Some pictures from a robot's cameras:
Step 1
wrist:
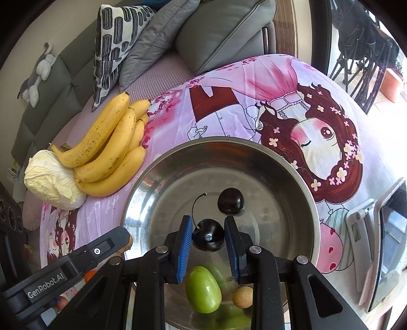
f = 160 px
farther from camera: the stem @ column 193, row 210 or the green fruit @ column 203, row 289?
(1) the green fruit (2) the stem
(2) the stem

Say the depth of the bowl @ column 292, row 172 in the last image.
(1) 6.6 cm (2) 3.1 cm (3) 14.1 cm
(3) 14.1 cm

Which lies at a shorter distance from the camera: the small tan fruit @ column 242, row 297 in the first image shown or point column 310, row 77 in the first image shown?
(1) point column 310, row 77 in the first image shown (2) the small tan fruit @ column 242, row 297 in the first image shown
(2) the small tan fruit @ column 242, row 297 in the first image shown

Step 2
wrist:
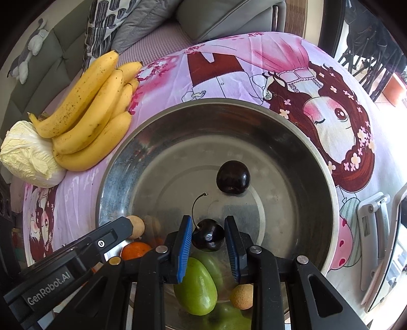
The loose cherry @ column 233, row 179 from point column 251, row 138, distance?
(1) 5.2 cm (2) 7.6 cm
(1) 5.2 cm

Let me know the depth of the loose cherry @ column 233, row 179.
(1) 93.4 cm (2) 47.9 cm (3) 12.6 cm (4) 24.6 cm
(3) 12.6 cm

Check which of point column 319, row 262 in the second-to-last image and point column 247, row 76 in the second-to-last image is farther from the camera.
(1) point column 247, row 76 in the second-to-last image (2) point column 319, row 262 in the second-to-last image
(1) point column 247, row 76 in the second-to-last image

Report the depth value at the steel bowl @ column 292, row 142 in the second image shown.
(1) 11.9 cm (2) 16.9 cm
(1) 11.9 cm

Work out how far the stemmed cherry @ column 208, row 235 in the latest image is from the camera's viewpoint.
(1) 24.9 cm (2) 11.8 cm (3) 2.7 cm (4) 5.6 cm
(2) 11.8 cm

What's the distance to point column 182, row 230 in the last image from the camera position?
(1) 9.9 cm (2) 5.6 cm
(1) 9.9 cm

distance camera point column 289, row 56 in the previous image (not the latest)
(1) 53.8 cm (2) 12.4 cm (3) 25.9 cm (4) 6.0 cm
(3) 25.9 cm

